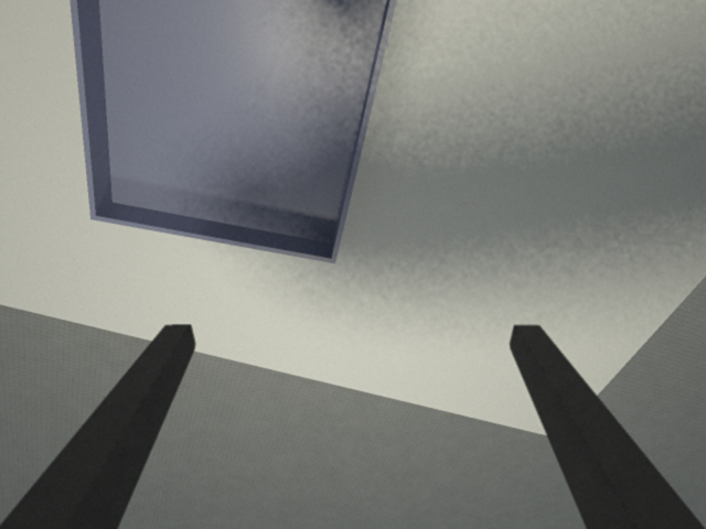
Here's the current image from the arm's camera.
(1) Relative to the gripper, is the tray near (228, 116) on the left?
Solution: Yes
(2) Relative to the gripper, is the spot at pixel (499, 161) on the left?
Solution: No
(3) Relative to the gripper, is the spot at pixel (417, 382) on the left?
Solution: No
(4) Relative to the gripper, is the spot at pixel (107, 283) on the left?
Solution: Yes
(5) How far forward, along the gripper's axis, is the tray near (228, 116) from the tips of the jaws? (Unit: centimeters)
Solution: The forward distance from the fingertips along the approach axis to the tray near (228, 116) is 17.1 centimeters.
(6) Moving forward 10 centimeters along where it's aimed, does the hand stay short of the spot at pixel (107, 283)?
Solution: Yes
